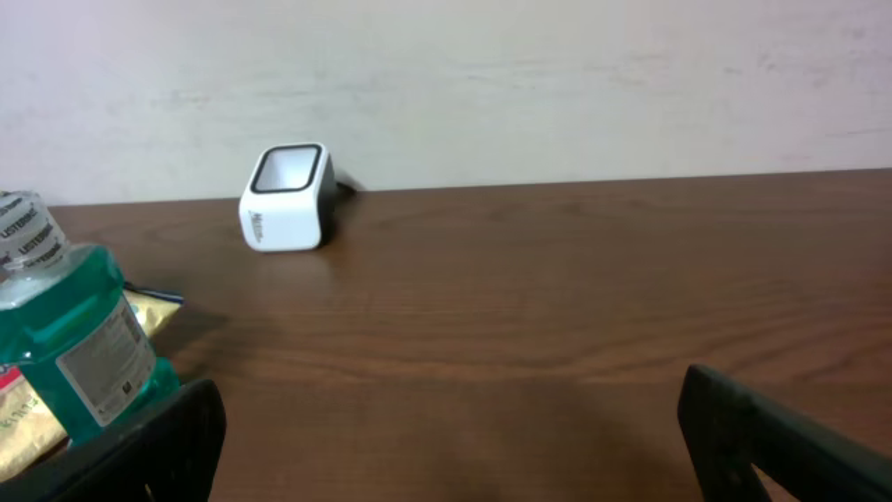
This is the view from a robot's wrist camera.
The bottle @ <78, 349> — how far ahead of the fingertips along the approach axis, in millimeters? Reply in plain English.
To be level with the bottle @ <78, 349>, the gripper must still advance 127 millimeters.
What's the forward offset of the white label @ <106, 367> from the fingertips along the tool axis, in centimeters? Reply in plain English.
The fingertips would come level with the white label @ <106, 367> after a forward move of 13.5 centimeters.
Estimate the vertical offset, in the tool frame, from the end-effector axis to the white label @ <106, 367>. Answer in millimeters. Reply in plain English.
The up/down move of the end effector in its own frame that lines it up with the white label @ <106, 367> is 100 millimeters down.
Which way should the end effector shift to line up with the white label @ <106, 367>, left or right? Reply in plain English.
To reach the white label @ <106, 367>, the hand has to go left.
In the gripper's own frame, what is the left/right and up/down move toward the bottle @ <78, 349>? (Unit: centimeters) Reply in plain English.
In the gripper's frame, pointing the fingers straight at the bottle @ <78, 349> calls for a shift of 19.9 centimeters to the left and 8.0 centimeters down.
